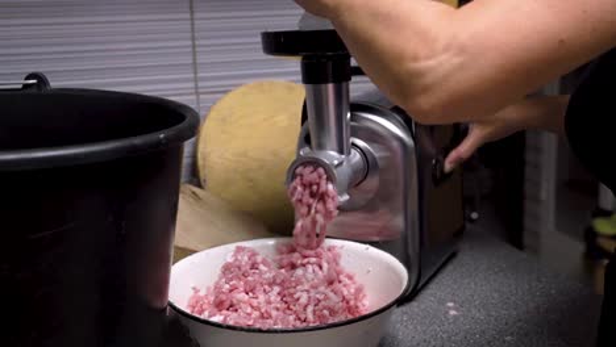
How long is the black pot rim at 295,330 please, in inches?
9.0 in
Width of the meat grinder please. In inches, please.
8.0 in
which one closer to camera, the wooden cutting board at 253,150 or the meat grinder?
The meat grinder
